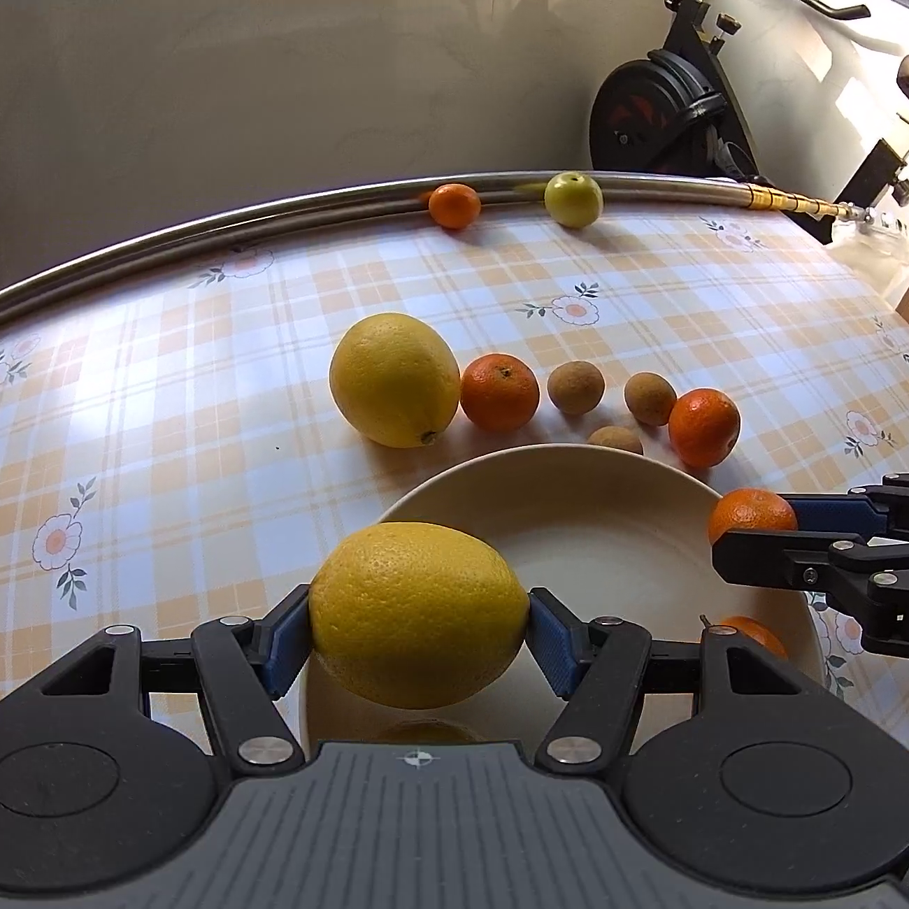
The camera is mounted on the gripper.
Q1. Can you estimate how wide the large lemon at (415, 610) actually is (metres)? Answer in a sentence.
A1. The width across the large lemon at (415, 610) works out to 0.056 metres.

Q2. Next, the distance between the green apple at (575, 200) and the large lemon at (415, 610). Use metres. Answer in a sentence.
A2. Going straight from the green apple at (575, 200) to the large lemon at (415, 610) covers 0.352 metres.

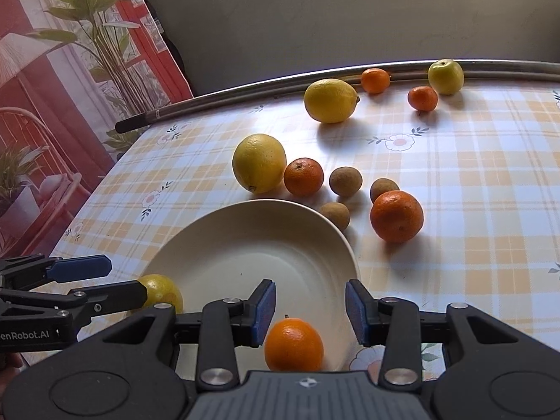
Q3. Can you estimate how wide the orange at (398, 217) actually is (metres)? Answer in a sentence.
A3. The width across the orange at (398, 217) works out to 0.039 metres.

Q4. Next, the distance between the green apple at (444, 74) and the orange at (398, 217). Use metres. Answer in a sentence.
A4. Going straight from the green apple at (444, 74) to the orange at (398, 217) covers 0.231 metres.

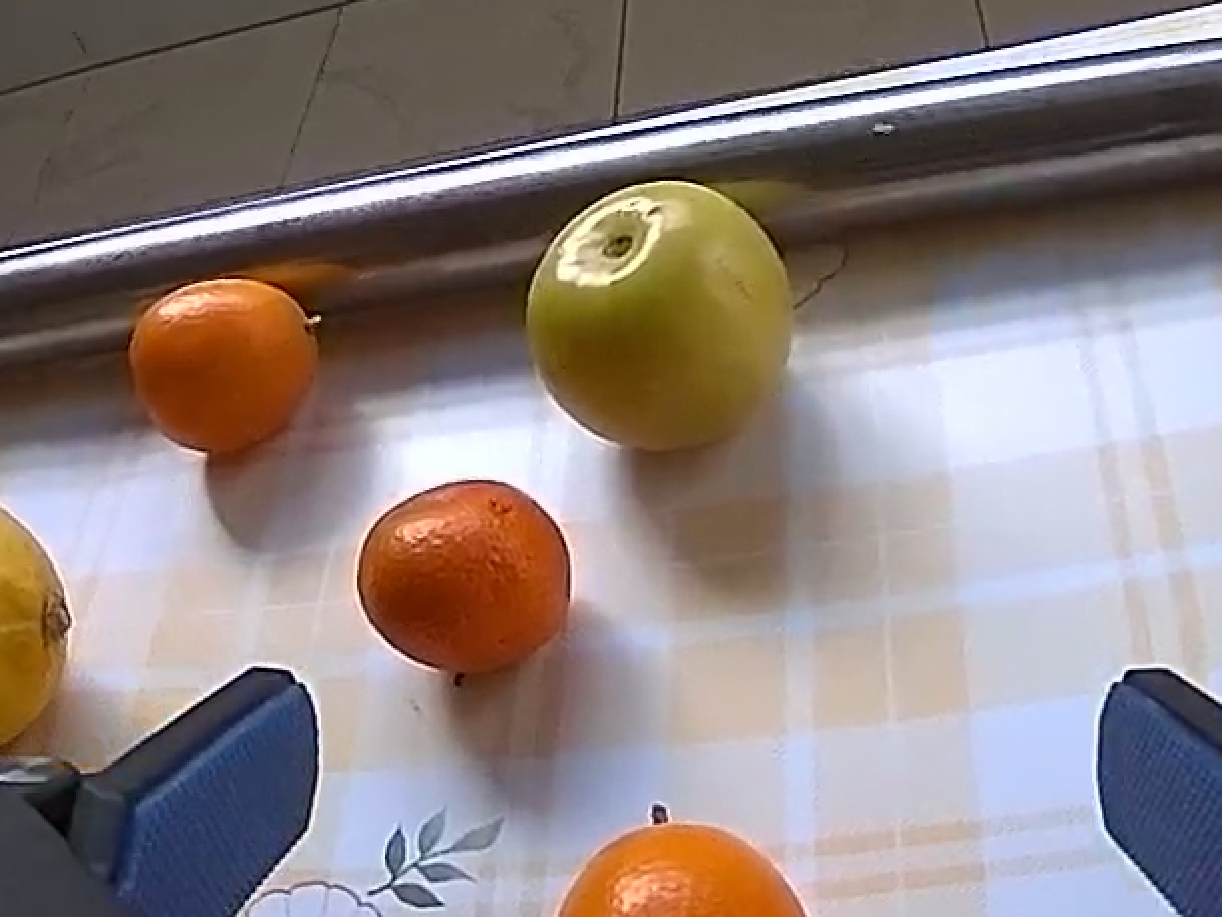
Q5. Can you estimate how wide the green apple actually is (metres)? Answer in a sentence.
A5. The width across the green apple works out to 0.047 metres.

Q6. Next, the distance between the long metal pole at (833, 161) and the green apple at (657, 306). Use metres. Answer in a sentence.
A6. Going straight from the long metal pole at (833, 161) to the green apple at (657, 306) covers 0.061 metres.

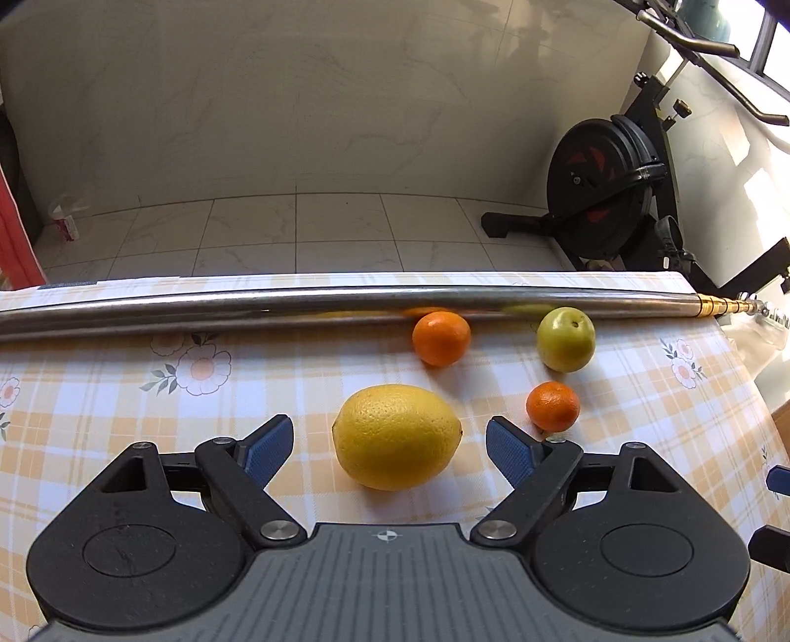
Q7. Next, the distance between the exercise bike at (610, 168) and the large lemon at (396, 435). Use metres. Answer in a sentence.
A7. Going straight from the exercise bike at (610, 168) to the large lemon at (396, 435) covers 1.107 metres.

